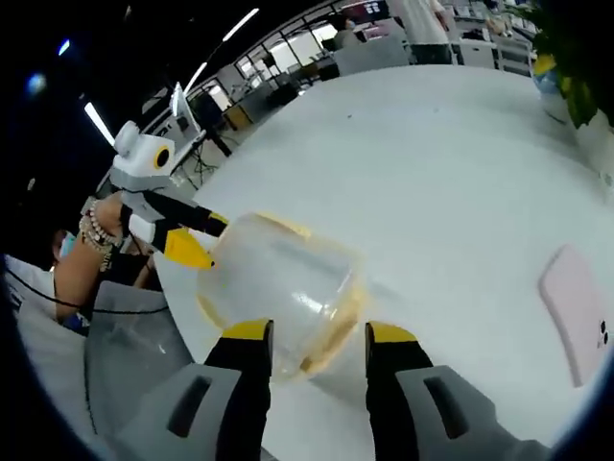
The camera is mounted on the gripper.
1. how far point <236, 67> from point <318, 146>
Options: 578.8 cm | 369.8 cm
578.8 cm
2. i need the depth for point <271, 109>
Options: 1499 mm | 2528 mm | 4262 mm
4262 mm
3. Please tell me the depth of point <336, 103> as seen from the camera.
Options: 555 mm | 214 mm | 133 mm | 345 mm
555 mm
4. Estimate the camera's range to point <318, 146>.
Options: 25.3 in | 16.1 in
16.1 in
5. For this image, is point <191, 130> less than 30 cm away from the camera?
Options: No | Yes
No
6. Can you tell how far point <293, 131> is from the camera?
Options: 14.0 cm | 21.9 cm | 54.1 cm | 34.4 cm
54.1 cm
